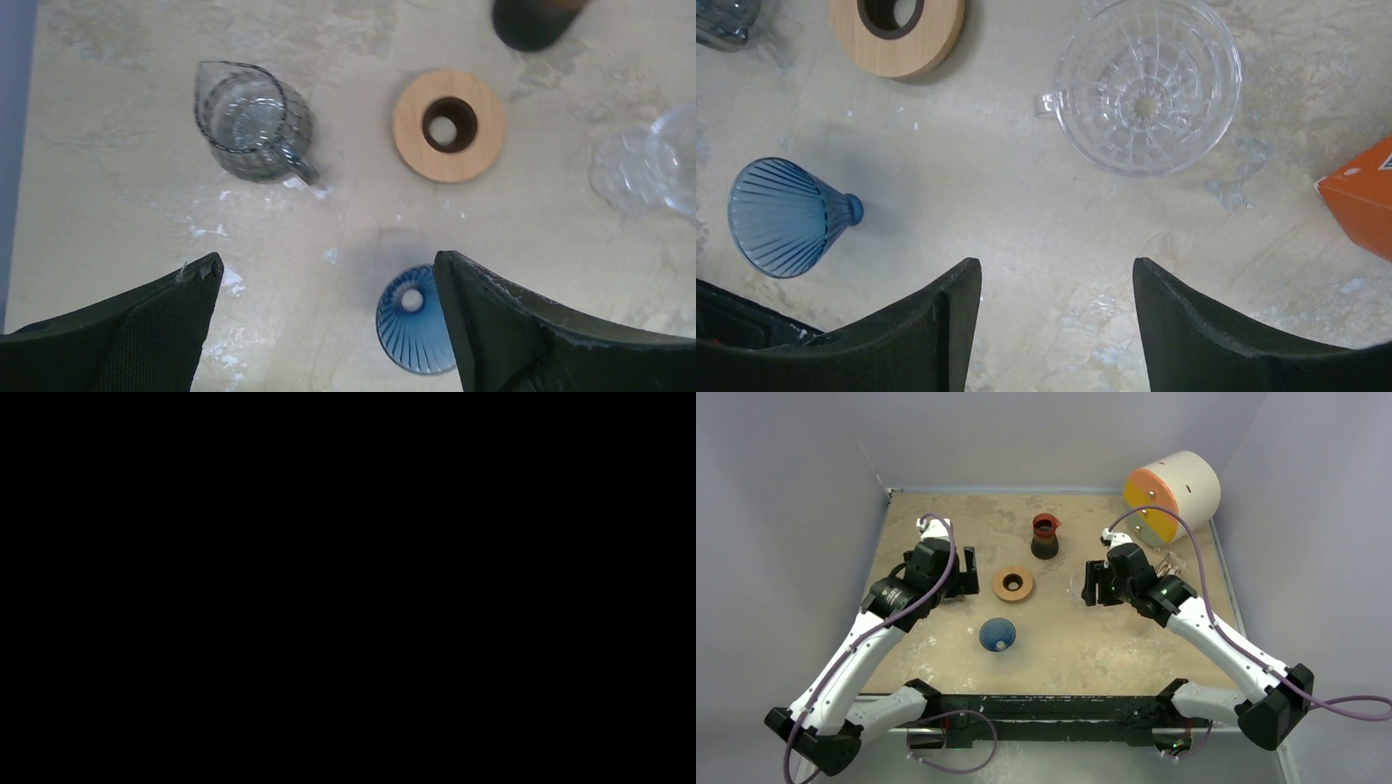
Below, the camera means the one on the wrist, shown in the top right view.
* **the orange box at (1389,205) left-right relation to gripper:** Right
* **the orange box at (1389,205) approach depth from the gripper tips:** 5.4cm
